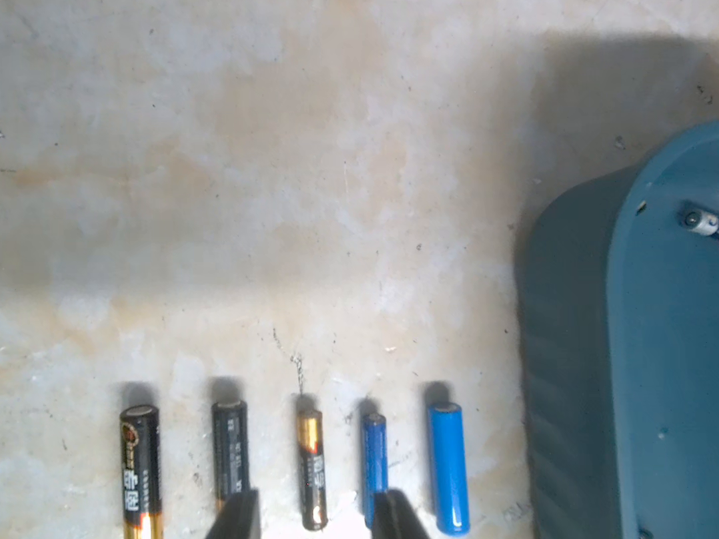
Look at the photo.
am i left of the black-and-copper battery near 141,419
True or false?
false

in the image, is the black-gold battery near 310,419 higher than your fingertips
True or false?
true

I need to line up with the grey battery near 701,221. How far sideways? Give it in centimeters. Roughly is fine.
right: 17 centimeters

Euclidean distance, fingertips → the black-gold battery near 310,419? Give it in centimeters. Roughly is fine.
about 8 centimeters

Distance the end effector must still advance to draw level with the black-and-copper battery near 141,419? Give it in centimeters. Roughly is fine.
about 6 centimeters

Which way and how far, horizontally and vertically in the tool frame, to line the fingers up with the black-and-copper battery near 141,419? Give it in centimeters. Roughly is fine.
left: 7 centimeters, then down: 3 centimeters

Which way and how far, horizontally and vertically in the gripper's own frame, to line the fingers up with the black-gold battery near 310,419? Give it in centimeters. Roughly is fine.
left: 1 centimeter, then down: 5 centimeters

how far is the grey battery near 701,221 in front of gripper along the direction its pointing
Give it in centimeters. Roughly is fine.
about 13 centimeters

